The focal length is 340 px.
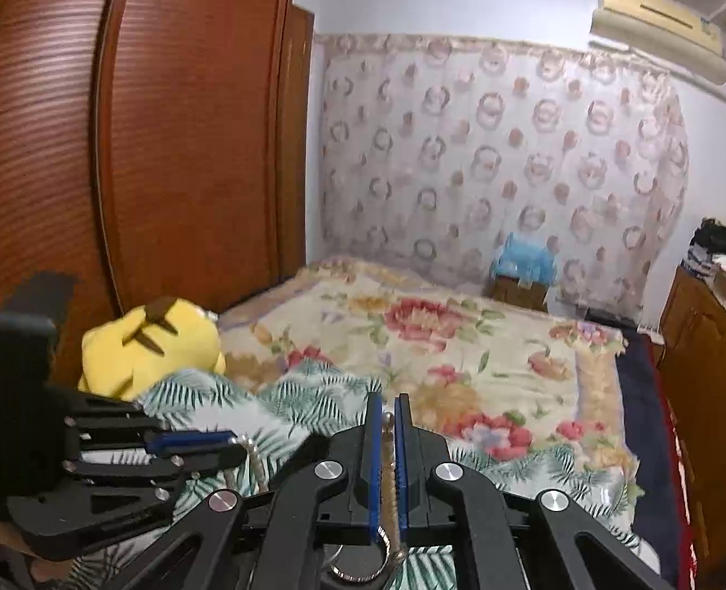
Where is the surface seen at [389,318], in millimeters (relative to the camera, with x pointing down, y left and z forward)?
(81, -93, 1191)

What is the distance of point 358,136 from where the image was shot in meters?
2.03

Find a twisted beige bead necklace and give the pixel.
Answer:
(388, 478)

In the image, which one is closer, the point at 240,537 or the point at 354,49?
the point at 240,537

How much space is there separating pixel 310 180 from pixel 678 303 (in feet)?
8.25

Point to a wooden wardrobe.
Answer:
(116, 143)

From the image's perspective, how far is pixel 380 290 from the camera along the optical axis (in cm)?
136.4

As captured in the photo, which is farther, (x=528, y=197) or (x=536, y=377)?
(x=528, y=197)

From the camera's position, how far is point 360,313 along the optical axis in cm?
120.8

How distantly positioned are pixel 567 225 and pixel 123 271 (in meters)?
2.08

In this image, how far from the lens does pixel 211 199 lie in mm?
1037

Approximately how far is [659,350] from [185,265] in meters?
2.40

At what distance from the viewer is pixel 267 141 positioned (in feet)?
3.92

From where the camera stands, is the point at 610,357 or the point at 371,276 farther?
the point at 371,276

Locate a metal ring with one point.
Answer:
[360,568]

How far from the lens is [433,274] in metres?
2.16

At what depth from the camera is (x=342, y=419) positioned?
0.69 meters

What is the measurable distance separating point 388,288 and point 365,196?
1016mm

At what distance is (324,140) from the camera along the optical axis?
2140 mm

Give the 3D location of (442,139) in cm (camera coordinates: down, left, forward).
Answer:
(-93.0, -45.1, 182.1)
